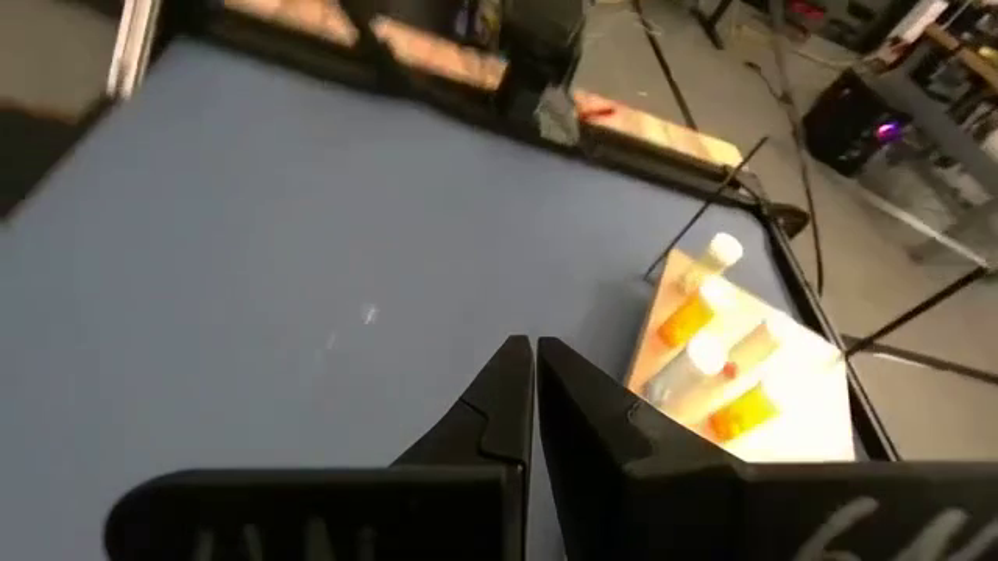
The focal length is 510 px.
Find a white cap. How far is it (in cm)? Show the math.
Position in the image: (705, 349)
Edge pixels: (691, 338), (721, 368)
Size in the image = √((721 - 691)² + (368 - 338)²) = 42 px
True size ≈ 2.6 cm
Distance from the camera = focal length × true size / size in the image = 510 × 2.6 / 42 = 31.6 cm
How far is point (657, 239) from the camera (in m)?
0.564
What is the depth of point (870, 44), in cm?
397.9
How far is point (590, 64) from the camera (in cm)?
275.3
